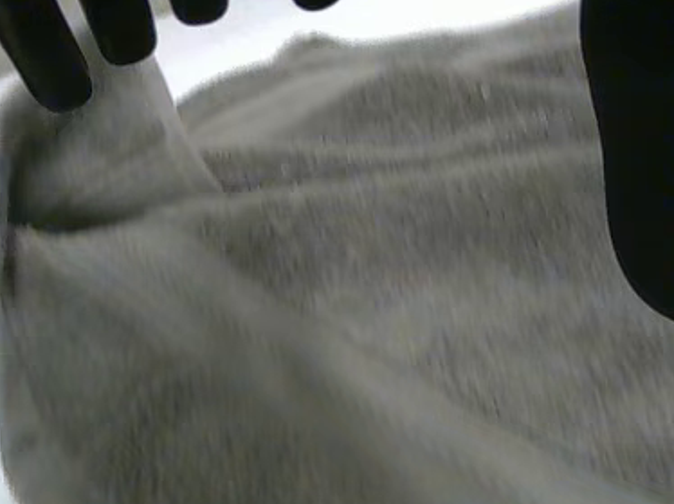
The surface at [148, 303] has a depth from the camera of 23 centimetres.
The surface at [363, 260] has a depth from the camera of 24 centimetres.
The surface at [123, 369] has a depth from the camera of 22 centimetres.
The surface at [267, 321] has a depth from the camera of 23 centimetres.
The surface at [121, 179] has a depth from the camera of 26 centimetres.
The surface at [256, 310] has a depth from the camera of 23 centimetres.
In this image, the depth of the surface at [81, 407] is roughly 21 centimetres.
